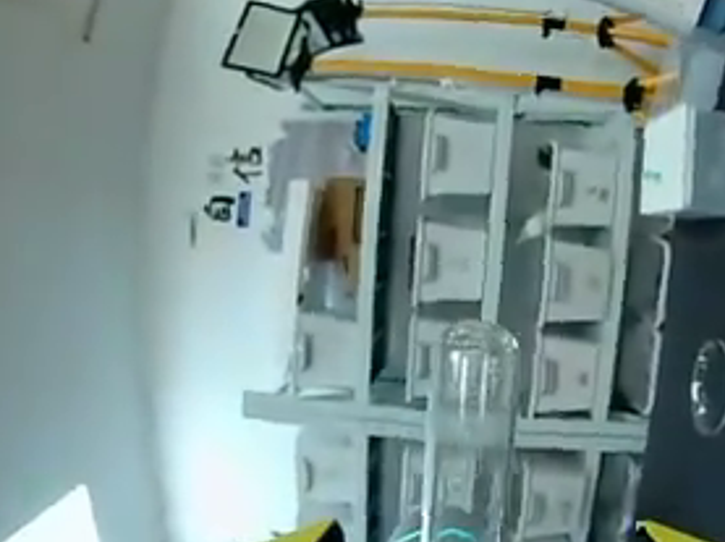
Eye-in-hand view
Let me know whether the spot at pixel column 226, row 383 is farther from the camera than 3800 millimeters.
No
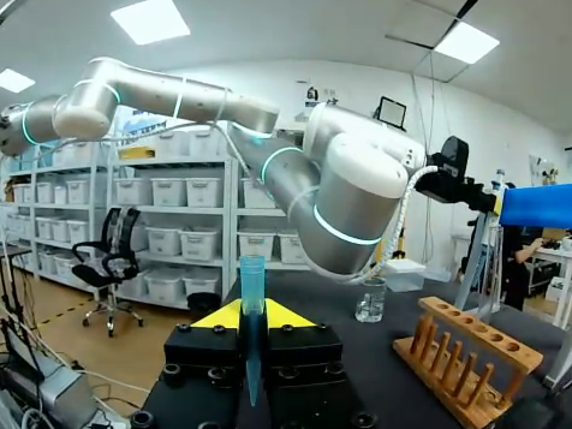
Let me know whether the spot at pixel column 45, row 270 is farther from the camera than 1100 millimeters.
Yes
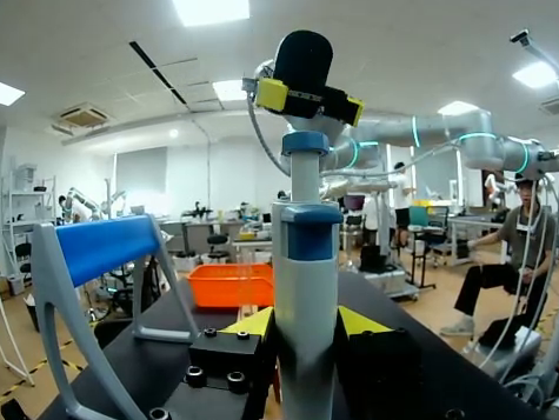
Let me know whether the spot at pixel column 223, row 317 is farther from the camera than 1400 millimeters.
No
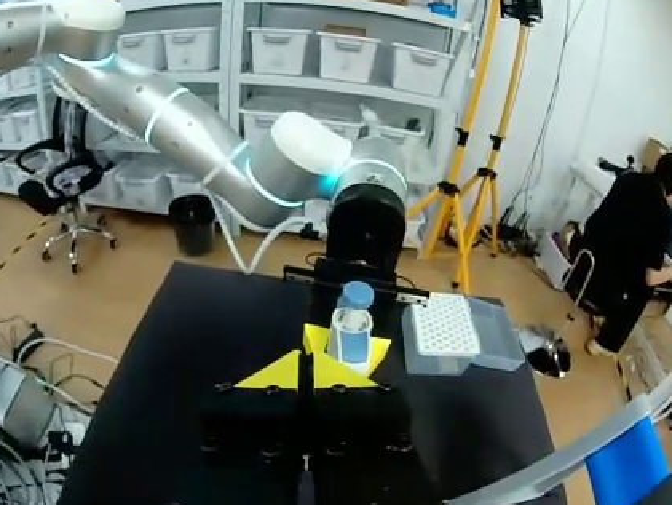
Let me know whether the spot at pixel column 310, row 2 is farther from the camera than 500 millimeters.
Yes
